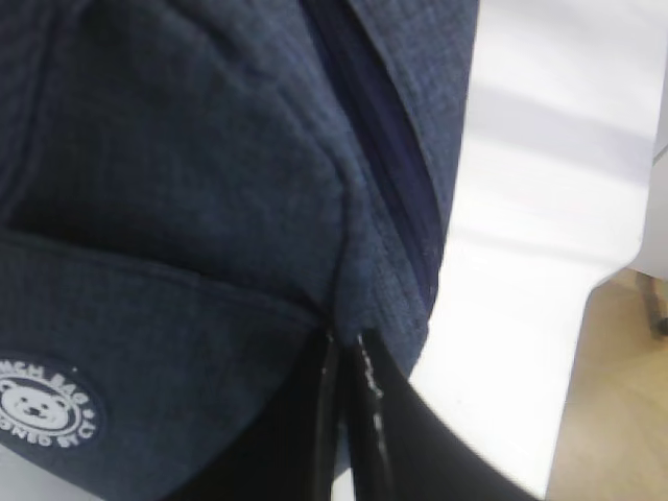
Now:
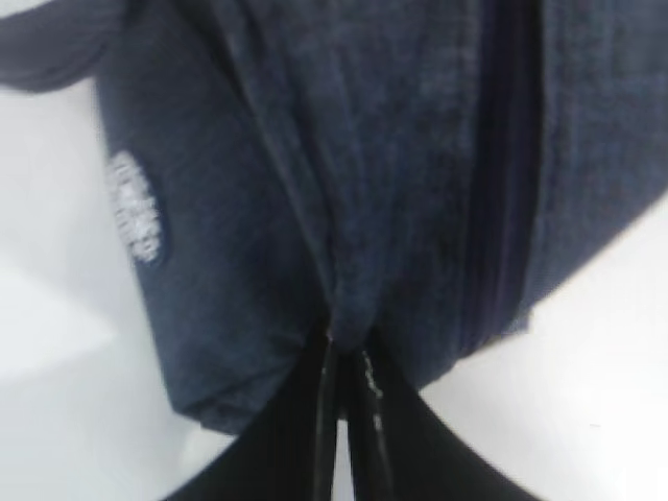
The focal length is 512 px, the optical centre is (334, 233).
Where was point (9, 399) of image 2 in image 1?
out of view
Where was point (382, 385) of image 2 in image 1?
on the gripper
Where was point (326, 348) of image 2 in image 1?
on the gripper
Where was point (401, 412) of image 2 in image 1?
on the gripper
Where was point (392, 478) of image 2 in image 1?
on the gripper
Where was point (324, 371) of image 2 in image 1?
on the gripper
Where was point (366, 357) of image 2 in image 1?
on the gripper
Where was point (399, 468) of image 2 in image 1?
on the gripper
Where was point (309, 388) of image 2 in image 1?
on the gripper
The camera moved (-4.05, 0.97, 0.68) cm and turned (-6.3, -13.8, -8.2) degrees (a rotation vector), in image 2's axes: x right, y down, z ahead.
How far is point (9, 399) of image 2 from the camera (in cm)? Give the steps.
Match in image 1: out of view, so can't triangulate
Estimated depth ≈ 19.9 cm
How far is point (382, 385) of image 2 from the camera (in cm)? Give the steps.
Match in image 1: it moves with the camera, so can't triangulate
Estimated depth ≈ 9.1 cm
